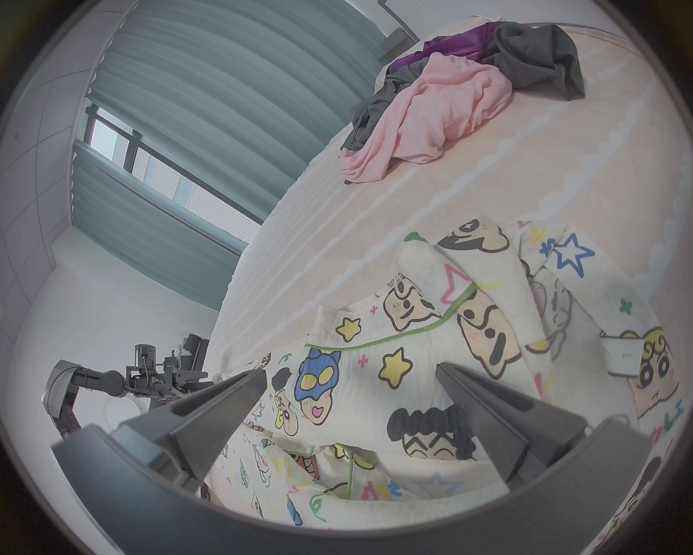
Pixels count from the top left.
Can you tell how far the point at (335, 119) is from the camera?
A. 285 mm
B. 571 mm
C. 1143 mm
C.
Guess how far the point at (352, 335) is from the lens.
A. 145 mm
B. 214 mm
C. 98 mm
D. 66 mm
A.
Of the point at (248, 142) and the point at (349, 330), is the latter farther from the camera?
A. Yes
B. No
B.
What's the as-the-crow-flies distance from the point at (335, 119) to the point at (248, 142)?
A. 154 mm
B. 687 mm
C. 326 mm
B.
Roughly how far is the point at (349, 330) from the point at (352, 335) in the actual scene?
7 mm
